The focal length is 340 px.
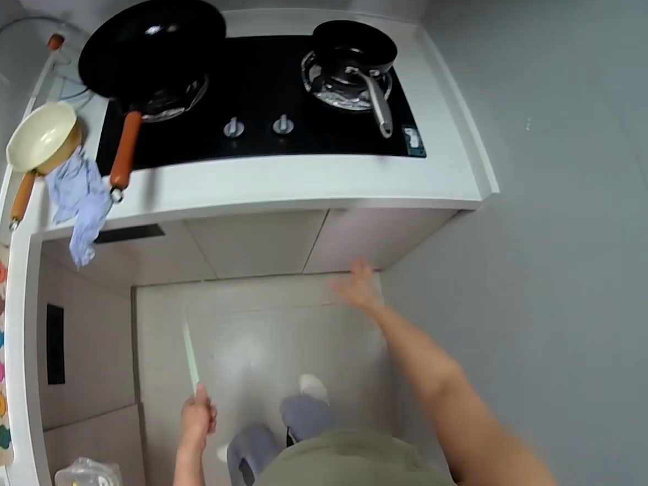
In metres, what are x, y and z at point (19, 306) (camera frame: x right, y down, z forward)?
(-0.596, 0.100, 0.460)

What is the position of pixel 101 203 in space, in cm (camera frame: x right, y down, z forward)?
(-42.0, -9.2, 55.1)

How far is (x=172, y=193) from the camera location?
597 millimetres

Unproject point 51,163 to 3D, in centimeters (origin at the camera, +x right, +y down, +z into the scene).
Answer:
(-55.2, -19.7, 52.8)

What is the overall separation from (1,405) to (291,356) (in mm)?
995

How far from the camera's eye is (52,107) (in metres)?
0.55

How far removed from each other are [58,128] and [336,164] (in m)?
0.65

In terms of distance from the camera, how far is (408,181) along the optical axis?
2.290 feet

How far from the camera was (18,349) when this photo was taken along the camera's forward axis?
1.410ft

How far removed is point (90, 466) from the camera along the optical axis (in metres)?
0.46

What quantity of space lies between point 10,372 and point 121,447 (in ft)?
1.76

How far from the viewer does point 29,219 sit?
0.53m

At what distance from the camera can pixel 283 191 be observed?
2.113ft

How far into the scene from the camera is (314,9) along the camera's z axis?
2.474ft

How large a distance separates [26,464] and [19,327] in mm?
287

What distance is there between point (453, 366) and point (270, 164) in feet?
1.60

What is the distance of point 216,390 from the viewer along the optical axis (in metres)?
1.10

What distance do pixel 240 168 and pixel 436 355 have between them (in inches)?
18.85
